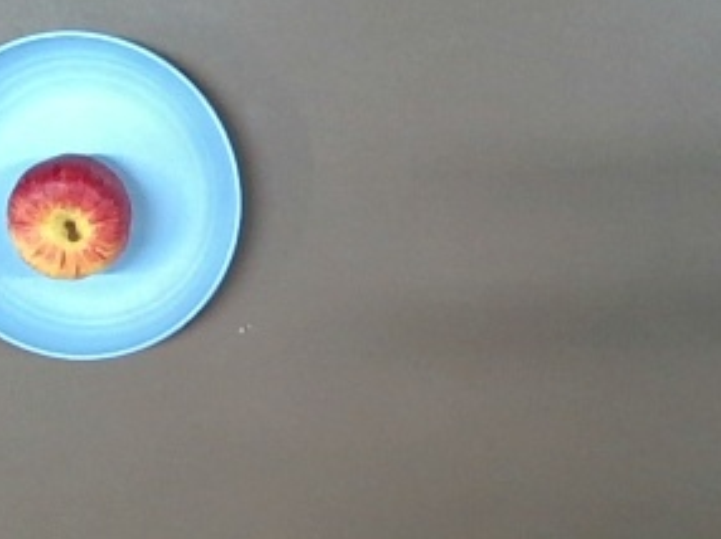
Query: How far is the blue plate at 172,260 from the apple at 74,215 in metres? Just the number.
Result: 0.080
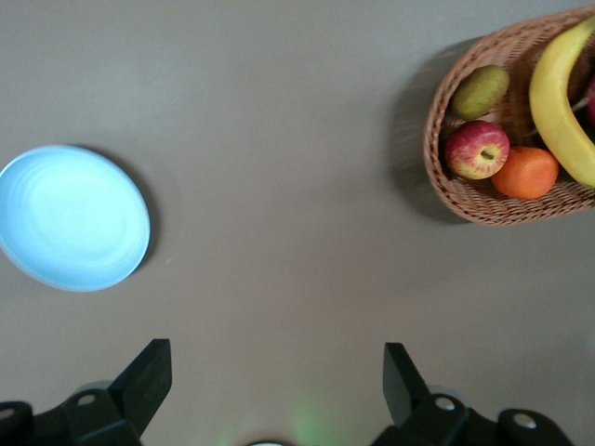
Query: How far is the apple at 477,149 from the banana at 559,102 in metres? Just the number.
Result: 0.110
